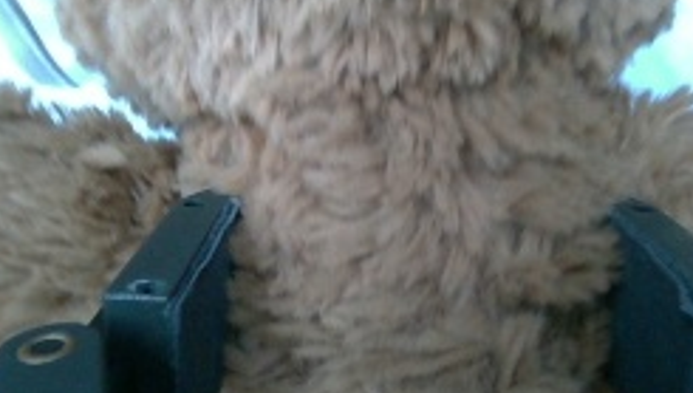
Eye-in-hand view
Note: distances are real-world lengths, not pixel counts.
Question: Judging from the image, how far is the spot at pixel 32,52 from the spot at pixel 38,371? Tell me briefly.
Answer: It's about 26.2 cm.

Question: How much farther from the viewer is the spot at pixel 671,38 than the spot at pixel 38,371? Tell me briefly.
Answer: by 21.9 cm

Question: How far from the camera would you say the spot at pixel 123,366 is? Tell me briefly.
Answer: It's 7.1 cm away.

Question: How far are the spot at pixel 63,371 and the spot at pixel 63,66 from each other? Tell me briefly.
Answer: 25.3 cm or so.

